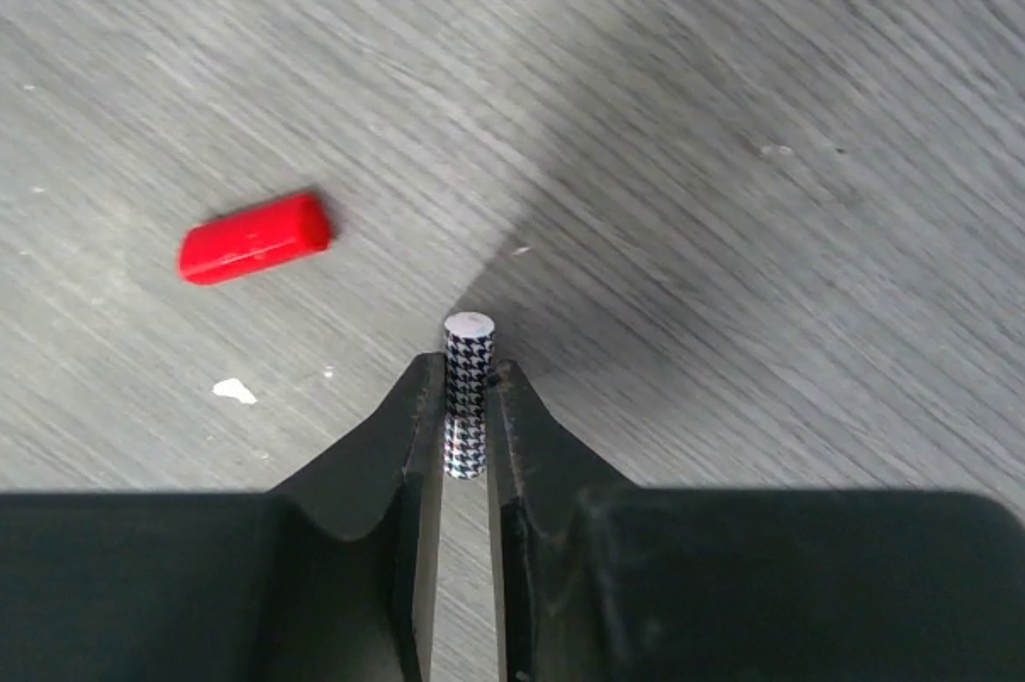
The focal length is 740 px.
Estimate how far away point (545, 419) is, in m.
0.106
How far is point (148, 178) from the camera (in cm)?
15.5
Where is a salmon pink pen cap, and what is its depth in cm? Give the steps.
Position in the image: (272, 233)
Opposite edges: (243, 211), (261, 268)
Size in pixels = √((261 − 243)² + (268 − 211)²) = 60 px
Physical size ≈ 1.2 cm
Distance from the camera = focal length × physical size / size in pixels = 740 × 1.2 / 60 = 14.8 cm
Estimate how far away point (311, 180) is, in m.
0.145
